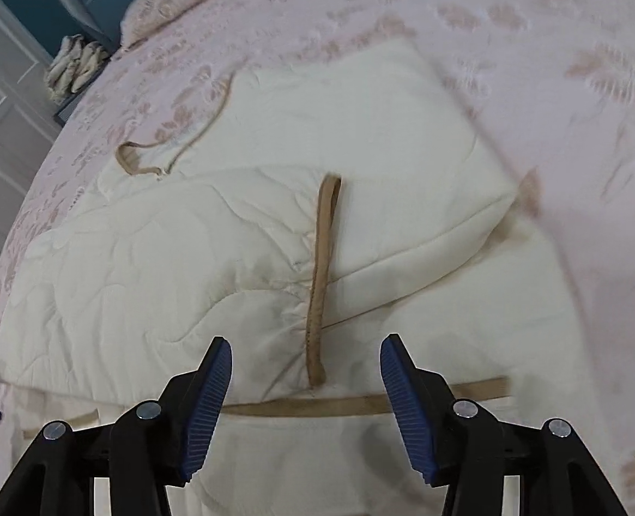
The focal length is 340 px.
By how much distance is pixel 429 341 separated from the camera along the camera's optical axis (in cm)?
14.4

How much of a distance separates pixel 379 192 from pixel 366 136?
48 mm

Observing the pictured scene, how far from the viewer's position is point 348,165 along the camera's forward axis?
0.205 meters

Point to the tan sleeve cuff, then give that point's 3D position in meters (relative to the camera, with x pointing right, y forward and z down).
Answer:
(323, 287), at (0.003, 0.167, 0.015)

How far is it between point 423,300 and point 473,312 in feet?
0.082

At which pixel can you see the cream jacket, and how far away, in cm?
[282,233], 20.5 cm

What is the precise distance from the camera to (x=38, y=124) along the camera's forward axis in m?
1.230

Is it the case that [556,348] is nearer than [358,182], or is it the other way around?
[556,348]

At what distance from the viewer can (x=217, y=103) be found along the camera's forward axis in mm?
393

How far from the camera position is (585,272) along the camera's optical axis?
0.482 feet

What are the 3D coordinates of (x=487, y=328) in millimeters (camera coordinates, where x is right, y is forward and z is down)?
(77, 136, 31)

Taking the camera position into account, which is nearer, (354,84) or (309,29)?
(354,84)

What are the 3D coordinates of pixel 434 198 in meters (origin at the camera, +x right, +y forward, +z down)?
(0.062, 0.170, -0.031)

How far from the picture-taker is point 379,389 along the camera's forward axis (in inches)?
5.61

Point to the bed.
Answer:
[631, 75]

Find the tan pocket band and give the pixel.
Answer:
(358,406)

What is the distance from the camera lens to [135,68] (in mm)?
751

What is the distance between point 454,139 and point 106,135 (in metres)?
0.628

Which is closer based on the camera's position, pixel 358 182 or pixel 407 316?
pixel 407 316

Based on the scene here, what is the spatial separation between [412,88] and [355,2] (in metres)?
0.356

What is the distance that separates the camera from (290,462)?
0.448ft
